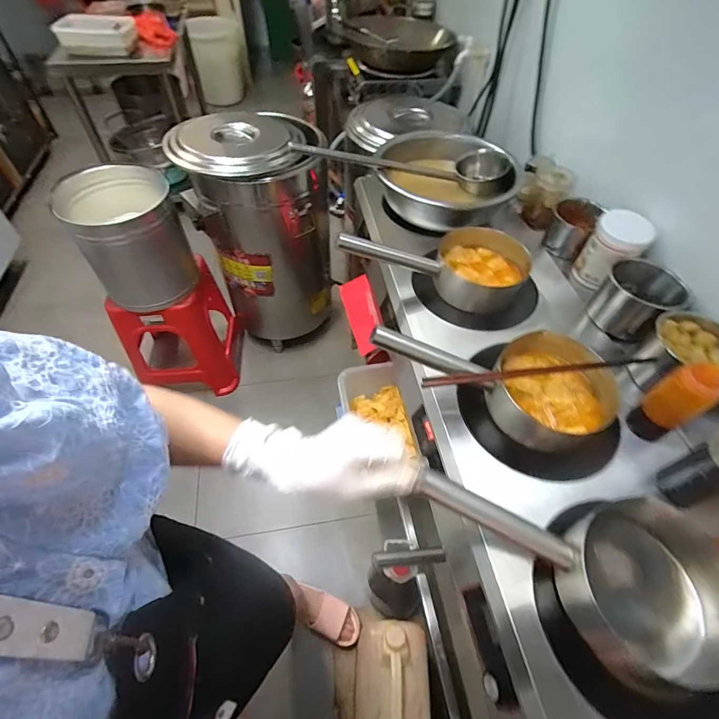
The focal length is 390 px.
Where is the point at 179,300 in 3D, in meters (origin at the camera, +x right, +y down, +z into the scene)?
(-0.606, -0.198, 1.329)

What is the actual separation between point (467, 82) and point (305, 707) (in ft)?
7.109

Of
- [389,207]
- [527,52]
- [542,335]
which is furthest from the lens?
[527,52]

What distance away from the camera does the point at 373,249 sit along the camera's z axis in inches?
32.47

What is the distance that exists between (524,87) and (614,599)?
4.716 ft

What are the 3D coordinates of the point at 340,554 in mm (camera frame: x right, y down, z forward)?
(-63, 642, 1298)

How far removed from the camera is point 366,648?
0.905 metres

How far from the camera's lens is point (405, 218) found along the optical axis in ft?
3.517

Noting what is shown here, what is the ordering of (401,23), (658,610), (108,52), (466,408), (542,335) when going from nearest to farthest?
1. (658,610)
2. (542,335)
3. (466,408)
4. (108,52)
5. (401,23)

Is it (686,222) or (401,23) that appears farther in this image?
(401,23)

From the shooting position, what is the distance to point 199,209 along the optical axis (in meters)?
1.255

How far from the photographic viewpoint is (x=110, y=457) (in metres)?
0.226

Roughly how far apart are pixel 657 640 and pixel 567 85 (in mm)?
1453

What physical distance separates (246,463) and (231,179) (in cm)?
98.7

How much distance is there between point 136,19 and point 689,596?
269.5 cm

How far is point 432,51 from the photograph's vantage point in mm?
1731

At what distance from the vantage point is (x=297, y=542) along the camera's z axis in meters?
1.323

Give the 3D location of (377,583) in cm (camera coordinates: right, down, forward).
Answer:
(4.8, 61.3, 107.7)

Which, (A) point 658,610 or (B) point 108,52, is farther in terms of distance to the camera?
(B) point 108,52

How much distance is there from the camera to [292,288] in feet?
5.174

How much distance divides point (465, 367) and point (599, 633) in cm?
40.5

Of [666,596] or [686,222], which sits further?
[686,222]

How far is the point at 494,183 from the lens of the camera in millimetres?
1038
